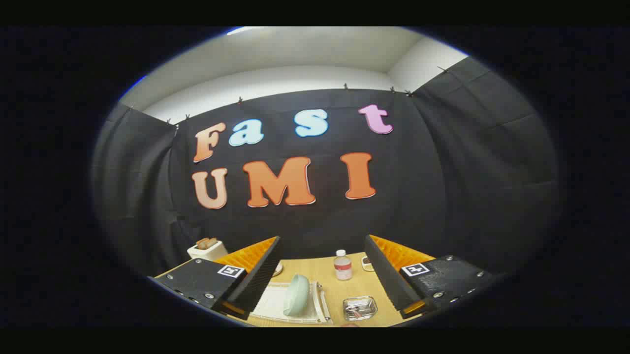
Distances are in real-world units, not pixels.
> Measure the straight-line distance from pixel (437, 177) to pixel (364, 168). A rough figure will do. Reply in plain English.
About 0.45 metres, straight-line.
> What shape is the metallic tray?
Roughly rectangular
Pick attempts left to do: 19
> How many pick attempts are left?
19 attempts
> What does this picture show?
A fisheye view of a gripper's two jaws over a wooden table with a few small items, in front of a black curtain with colorful letters.
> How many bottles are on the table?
Just one
